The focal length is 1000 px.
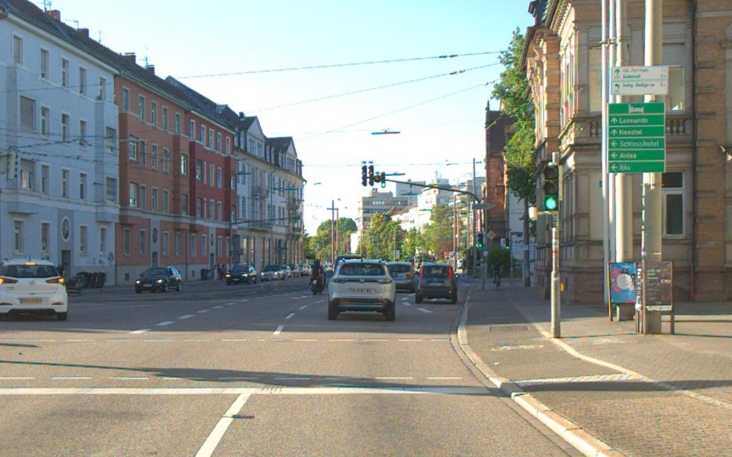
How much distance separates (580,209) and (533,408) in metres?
23.7

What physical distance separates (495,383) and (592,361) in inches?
93.6

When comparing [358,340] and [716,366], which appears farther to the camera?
[358,340]

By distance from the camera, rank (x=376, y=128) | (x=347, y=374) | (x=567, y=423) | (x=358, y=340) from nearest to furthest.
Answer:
(x=567, y=423)
(x=347, y=374)
(x=358, y=340)
(x=376, y=128)

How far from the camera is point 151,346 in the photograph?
55.2ft

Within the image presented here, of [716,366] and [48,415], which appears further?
[716,366]

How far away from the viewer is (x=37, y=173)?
58.3 metres

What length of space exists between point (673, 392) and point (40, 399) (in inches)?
269

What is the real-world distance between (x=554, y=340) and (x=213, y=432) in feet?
34.4

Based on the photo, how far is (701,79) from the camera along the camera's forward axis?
3265 cm

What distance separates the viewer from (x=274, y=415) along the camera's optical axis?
9790mm

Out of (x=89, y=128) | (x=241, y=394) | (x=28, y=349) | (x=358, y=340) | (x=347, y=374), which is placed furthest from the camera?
(x=89, y=128)

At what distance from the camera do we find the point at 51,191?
202ft

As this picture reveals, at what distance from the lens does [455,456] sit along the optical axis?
8029mm

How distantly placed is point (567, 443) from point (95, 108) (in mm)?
64446

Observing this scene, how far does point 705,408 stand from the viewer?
9.76 m

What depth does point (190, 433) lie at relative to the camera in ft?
28.5

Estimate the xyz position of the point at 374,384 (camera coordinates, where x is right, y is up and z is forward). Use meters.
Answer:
(0.10, -1.84, 12.35)

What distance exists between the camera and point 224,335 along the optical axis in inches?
766

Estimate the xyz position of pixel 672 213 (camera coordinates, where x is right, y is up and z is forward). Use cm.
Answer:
(1145, 52, 3779)

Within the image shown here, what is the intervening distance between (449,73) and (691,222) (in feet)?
39.1

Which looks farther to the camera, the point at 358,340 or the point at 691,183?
the point at 691,183

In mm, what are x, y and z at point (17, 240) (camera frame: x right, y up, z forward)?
(-20244, -689, 57609)
